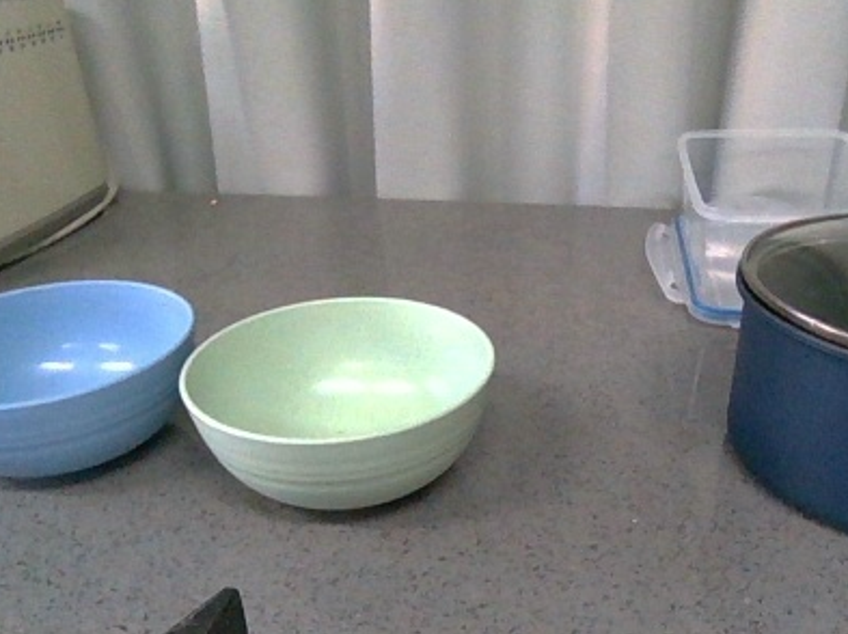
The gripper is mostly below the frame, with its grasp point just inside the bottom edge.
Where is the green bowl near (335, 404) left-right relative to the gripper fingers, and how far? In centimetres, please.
Left: 9.8 cm.
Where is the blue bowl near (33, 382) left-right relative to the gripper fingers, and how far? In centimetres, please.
Left: 25.7 cm.
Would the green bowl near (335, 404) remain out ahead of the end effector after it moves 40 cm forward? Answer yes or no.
No.
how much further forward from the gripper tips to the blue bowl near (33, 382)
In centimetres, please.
31.5 cm.
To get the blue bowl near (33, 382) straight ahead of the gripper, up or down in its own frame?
Down.
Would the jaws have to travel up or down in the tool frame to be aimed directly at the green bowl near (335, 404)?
Down.
